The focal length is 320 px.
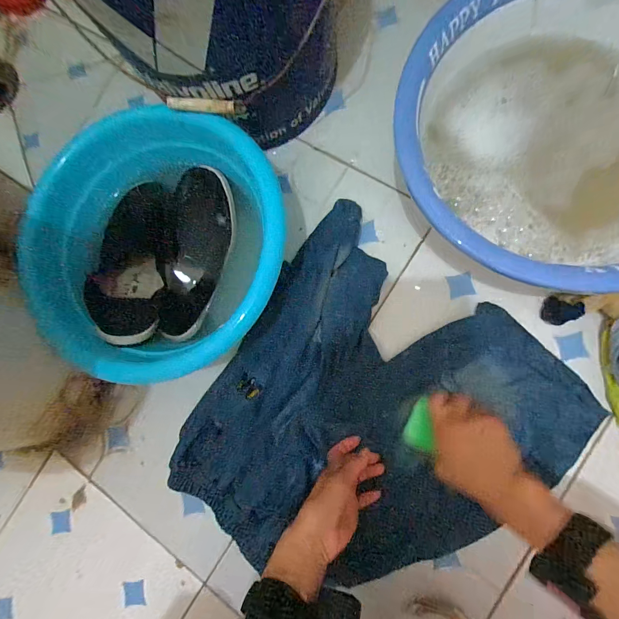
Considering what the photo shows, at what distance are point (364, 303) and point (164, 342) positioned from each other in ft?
0.900

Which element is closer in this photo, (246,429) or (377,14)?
(246,429)

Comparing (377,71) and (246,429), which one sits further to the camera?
(377,71)

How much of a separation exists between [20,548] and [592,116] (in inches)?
37.91

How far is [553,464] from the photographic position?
14.81 inches

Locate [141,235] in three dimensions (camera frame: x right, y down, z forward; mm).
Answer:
(-236, -103, 454)

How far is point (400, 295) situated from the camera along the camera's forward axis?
17.50 inches

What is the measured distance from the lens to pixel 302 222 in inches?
18.86

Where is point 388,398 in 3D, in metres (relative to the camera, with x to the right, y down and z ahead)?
(0.104, 0.117, 0.427)

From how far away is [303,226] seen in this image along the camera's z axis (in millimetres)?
478

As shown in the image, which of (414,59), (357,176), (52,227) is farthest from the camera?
(357,176)

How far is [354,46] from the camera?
1.612ft

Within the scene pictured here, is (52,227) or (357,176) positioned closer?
(52,227)

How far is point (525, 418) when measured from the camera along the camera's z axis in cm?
39.3

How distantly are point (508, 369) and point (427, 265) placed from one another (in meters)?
0.165

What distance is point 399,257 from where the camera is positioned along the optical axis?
45.0cm

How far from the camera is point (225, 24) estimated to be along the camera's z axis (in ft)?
0.989

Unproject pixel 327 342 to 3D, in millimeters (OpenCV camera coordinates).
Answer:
(25, 46, 442)

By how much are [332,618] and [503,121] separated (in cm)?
54.2

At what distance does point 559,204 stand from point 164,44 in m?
0.456

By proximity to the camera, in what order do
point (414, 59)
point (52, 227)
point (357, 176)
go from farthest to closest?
point (357, 176) > point (52, 227) > point (414, 59)

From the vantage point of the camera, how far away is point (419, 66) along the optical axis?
1.145ft

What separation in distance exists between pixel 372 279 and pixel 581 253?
0.776 feet
